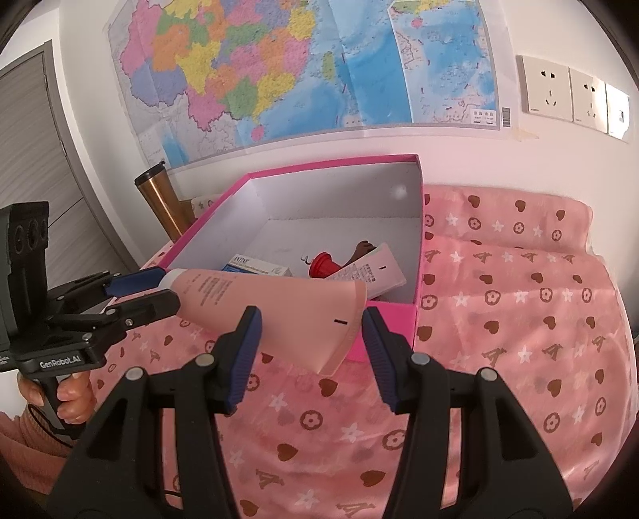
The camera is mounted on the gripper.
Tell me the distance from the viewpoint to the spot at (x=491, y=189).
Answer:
about 11.0 inches
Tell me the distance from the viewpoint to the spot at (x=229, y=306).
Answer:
about 5.6 inches
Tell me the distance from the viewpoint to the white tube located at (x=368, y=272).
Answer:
about 9.3 inches
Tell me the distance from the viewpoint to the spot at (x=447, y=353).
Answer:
about 7.7 inches
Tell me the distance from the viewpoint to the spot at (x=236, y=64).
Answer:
about 13.0 inches
